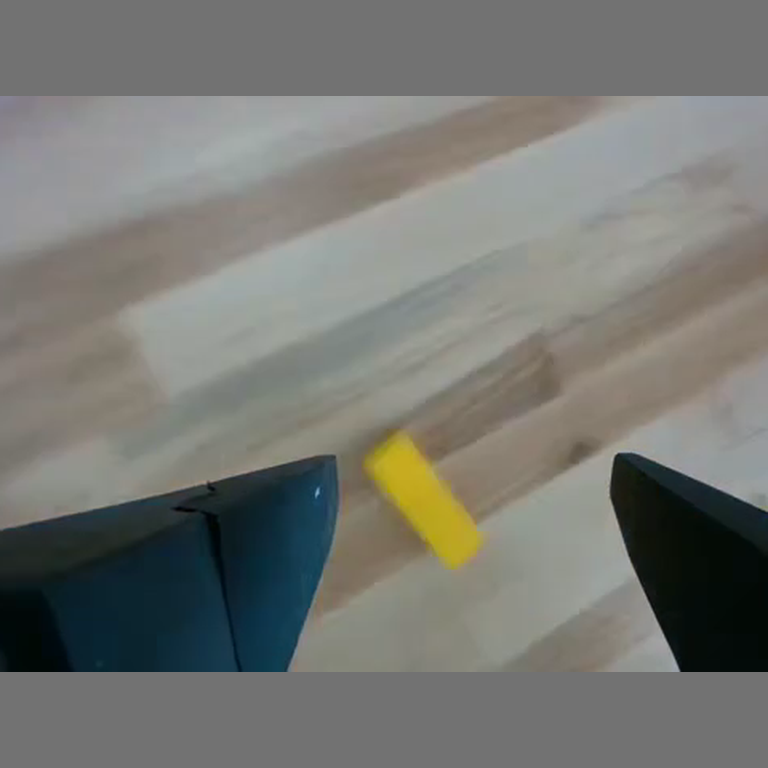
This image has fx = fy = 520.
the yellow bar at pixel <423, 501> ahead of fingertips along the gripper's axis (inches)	5.1
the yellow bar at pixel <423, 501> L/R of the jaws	left
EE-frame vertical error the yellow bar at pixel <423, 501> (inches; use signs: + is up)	-3.4
